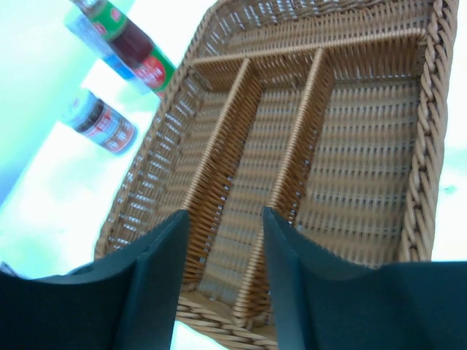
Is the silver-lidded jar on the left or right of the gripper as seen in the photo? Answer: left
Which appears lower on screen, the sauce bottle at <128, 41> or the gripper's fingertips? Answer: the gripper's fingertips
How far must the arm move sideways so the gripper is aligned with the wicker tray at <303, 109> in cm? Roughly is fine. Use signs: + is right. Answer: 7
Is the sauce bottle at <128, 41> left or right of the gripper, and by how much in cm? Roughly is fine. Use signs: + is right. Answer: -13
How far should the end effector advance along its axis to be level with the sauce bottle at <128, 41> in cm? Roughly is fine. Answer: 29
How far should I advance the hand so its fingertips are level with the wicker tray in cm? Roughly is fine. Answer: 13
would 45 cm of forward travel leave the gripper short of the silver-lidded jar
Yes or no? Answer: no
